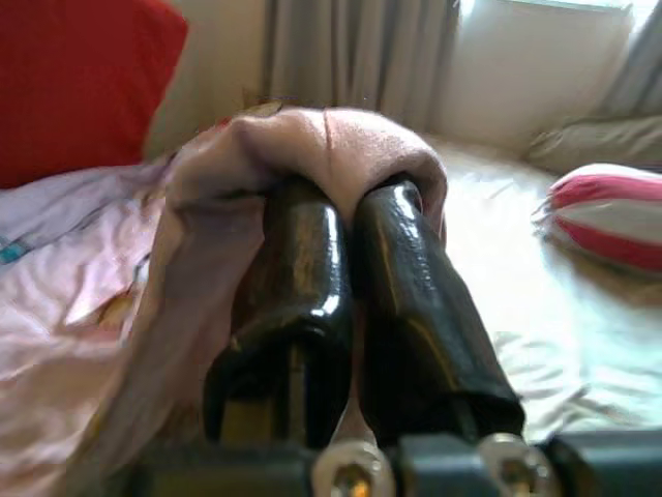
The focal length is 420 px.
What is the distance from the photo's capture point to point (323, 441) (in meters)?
0.08

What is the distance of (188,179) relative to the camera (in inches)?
3.36

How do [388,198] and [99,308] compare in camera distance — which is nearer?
[388,198]

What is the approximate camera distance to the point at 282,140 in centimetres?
7.8

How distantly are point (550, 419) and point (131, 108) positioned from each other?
36.53 inches

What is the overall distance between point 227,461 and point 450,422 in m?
0.04

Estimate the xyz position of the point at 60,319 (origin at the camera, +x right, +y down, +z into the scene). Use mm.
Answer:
(-361, 101, 561)

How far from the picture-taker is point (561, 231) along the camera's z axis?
2.732ft

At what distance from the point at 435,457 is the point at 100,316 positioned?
0.62m

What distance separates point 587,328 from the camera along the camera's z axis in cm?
63.7

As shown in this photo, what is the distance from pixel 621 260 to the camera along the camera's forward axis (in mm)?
789

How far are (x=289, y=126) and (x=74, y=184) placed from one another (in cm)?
94.1

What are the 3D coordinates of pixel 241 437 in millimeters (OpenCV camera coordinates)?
(-15, 33, 71)

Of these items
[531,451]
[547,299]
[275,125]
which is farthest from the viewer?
[547,299]

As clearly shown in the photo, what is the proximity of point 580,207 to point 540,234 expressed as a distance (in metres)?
0.11

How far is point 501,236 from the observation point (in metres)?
0.88

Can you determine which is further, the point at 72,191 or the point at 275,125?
the point at 72,191

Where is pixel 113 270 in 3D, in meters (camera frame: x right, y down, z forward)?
(-0.332, 0.040, 0.643)

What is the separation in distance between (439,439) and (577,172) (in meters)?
0.95

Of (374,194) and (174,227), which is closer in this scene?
(374,194)

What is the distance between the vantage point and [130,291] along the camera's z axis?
62.7 centimetres

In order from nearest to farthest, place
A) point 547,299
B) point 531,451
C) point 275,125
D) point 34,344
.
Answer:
point 531,451
point 275,125
point 34,344
point 547,299

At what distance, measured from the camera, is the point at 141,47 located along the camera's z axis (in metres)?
0.83
